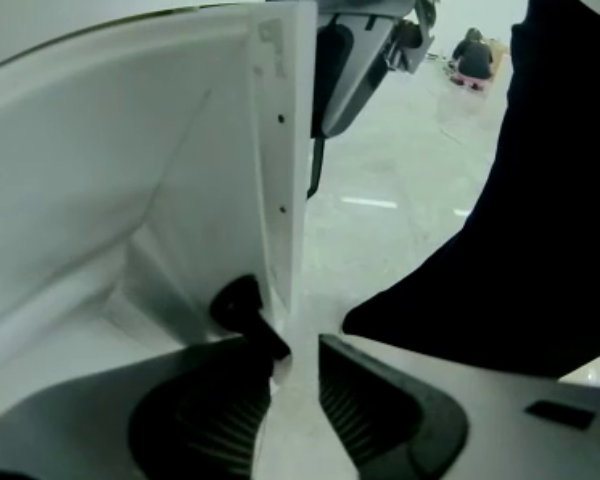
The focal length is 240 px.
What's the distance to point x=444, y=179 from the camera position?
a) 68 inches b) 44 inches c) 105 inches d) 163 inches
=> b) 44 inches
From the camera, how far is point x=407, y=227?
a) 36 inches b) 19 inches
=> a) 36 inches
What's the distance from my viewpoint to point x=451, y=198?
a) 40 inches b) 20 inches
=> a) 40 inches
Could you estimate how far point x=369, y=208 is from the camera?
a) 71 inches b) 38 inches c) 134 inches
=> b) 38 inches
i need the depth for point x=415, y=123
a) 136 inches b) 89 inches c) 59 inches
=> c) 59 inches
I'd like the distance from the camera to point x=364, y=31.
a) 5 inches b) 3 inches
=> a) 5 inches
Along the viewing direction, how far away is point x=431, y=157?
a) 84 inches b) 147 inches c) 49 inches d) 255 inches
=> c) 49 inches
